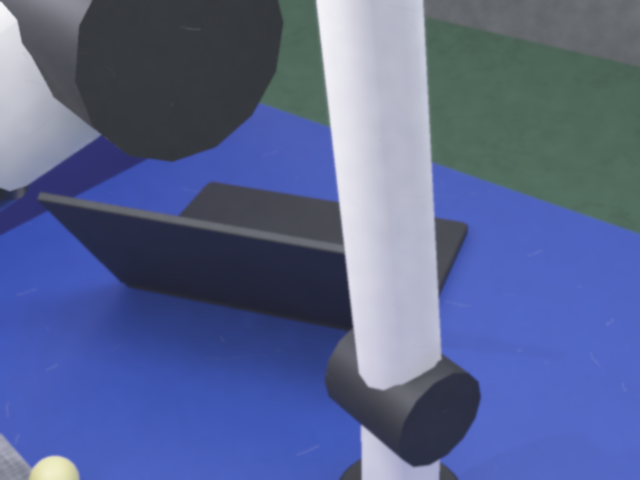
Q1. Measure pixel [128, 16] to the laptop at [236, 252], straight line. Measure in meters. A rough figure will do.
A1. roughly 0.61 meters

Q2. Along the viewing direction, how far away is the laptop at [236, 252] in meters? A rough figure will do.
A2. roughly 0.93 meters

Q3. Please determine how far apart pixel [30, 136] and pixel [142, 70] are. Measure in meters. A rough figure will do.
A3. roughly 0.05 meters

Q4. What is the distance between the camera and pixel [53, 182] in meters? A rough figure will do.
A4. roughly 1.46 meters

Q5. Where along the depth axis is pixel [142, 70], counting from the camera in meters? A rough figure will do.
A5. roughly 0.34 meters

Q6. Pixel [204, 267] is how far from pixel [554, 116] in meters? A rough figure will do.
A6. roughly 2.43 meters

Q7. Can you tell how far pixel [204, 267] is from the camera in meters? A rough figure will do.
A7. roughly 1.00 meters

